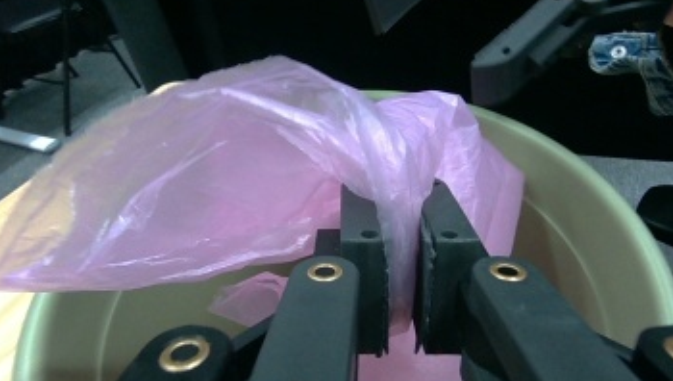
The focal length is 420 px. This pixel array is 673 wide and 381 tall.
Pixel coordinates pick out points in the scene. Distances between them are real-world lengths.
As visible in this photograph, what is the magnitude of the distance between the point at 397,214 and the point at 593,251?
0.376ft

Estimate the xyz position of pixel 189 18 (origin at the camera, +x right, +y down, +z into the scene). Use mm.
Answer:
(-477, -560, 1397)

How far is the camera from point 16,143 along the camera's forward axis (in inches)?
68.71

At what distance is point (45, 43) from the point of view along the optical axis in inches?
82.79

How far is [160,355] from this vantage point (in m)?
0.06

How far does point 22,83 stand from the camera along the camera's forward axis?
2061mm

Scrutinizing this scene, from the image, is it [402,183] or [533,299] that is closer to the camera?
[533,299]

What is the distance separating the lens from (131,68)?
2093 mm

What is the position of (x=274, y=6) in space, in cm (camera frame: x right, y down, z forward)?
(-17.9, -53.1, 123.0)

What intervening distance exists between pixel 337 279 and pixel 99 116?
6.849 ft

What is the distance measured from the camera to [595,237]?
0.524 ft

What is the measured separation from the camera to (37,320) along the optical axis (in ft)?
0.45

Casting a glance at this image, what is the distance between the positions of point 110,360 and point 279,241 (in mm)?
99

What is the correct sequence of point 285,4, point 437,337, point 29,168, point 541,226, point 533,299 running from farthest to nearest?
point 29,168, point 285,4, point 541,226, point 437,337, point 533,299

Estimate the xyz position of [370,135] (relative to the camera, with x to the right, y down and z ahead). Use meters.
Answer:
(0.008, -0.013, 0.100)

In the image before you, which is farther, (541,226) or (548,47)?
(541,226)

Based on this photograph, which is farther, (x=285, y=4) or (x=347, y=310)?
(x=285, y=4)

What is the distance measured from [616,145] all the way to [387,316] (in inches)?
56.77

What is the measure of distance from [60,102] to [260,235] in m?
2.28

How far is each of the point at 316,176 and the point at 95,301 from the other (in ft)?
0.37

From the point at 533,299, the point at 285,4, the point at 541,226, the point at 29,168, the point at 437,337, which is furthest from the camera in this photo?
the point at 29,168

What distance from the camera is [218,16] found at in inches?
52.81

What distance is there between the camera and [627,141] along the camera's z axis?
3.990 ft
